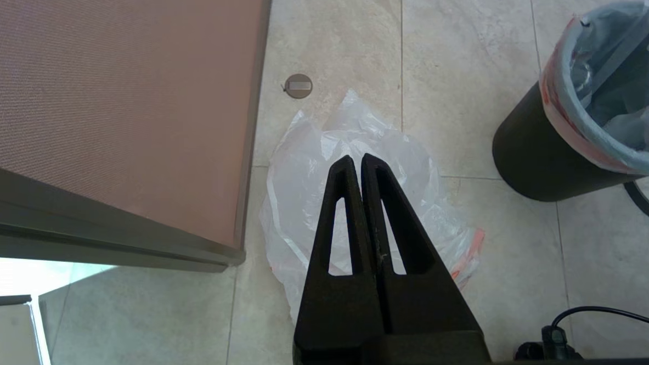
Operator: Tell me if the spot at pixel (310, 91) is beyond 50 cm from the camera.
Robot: Yep
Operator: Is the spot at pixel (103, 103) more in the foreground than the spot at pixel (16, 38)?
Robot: Nope
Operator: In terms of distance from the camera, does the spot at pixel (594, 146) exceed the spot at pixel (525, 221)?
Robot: Nope
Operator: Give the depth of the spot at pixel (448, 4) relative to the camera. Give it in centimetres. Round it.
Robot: 89 cm
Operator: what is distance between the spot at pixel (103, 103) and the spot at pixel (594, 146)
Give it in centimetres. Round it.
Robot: 55 cm
